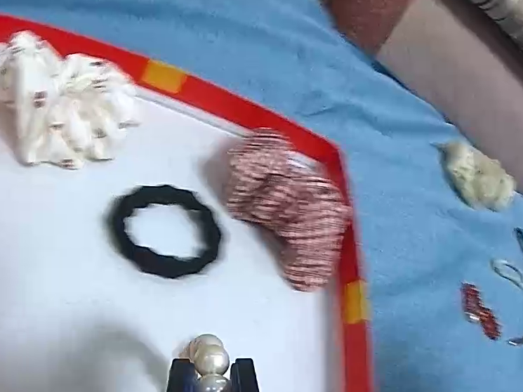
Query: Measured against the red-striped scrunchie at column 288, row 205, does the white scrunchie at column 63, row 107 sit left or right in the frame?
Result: Left.
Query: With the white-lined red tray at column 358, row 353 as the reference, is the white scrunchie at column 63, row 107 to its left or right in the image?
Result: Left.
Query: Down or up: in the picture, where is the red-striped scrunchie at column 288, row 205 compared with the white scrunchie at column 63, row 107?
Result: Down.
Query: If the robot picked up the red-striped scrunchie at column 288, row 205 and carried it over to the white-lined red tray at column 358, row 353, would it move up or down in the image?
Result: Down.
